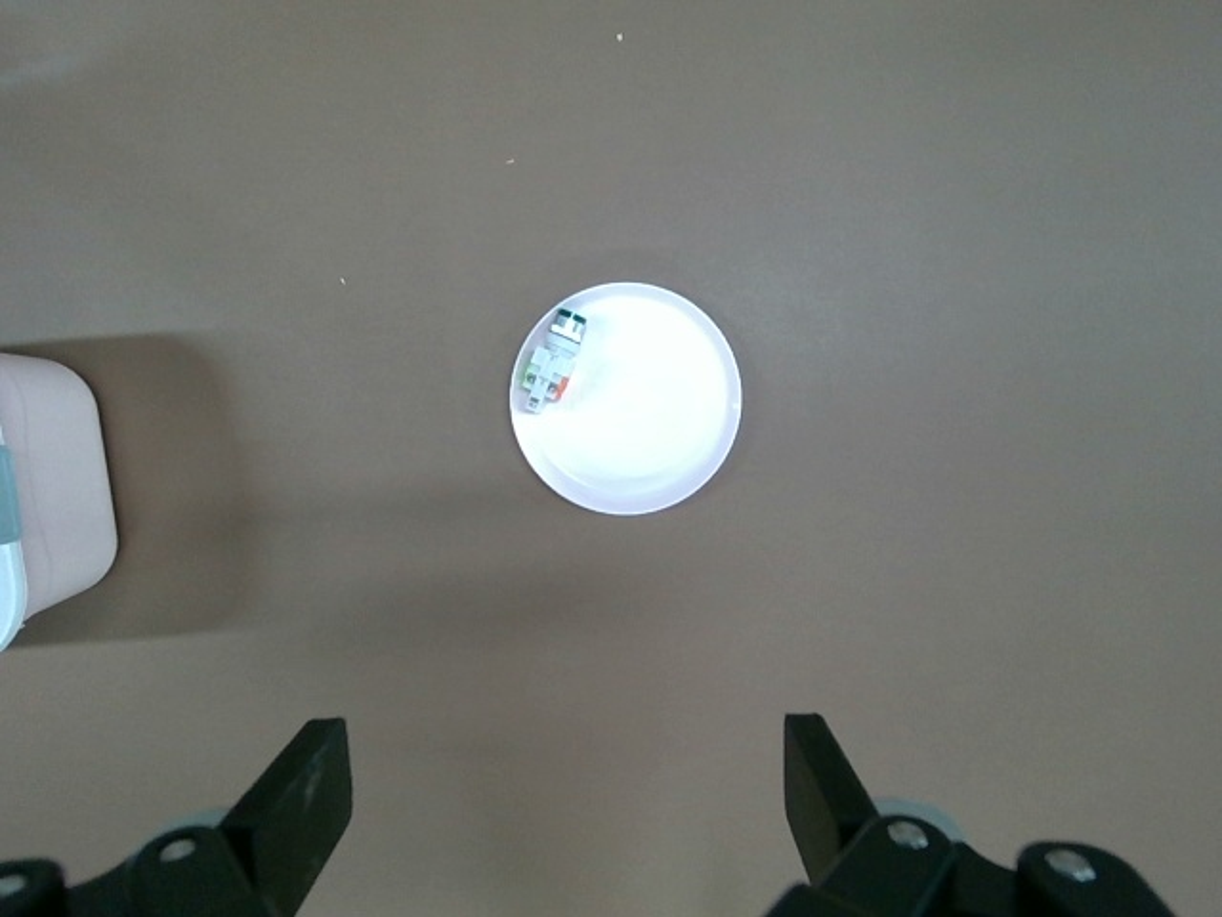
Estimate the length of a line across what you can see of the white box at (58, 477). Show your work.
Actual size: about 18.6 cm
Edge pixels: (58, 363), (58, 600)
Size in pixels = 600 - 363 = 237 px
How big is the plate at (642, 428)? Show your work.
Actual size: about 18.4 cm
Edge pixels: (544, 316), (708, 480)
Size in pixels = sqrt((708 - 544)^2 + (480 - 316)^2) = 232 px
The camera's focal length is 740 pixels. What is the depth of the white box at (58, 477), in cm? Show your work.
Depth = focal length * actual size / size in pixels = 740 * 18.6 / 237 = 58.1 cm
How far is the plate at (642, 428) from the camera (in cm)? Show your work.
Depth = focal length * actual size / size in pixels = 740 * 18.4 / 232 = 58.7 cm
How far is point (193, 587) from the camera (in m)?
0.633
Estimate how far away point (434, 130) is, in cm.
58.9
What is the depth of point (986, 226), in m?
0.583
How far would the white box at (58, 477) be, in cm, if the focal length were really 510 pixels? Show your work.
Depth = focal length * actual size / size in pixels = 510 * 18.6 / 237 = 40.0 cm
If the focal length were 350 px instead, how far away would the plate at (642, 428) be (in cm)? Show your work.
Depth = focal length * actual size / size in pixels = 350 * 18.4 / 232 = 27.8 cm
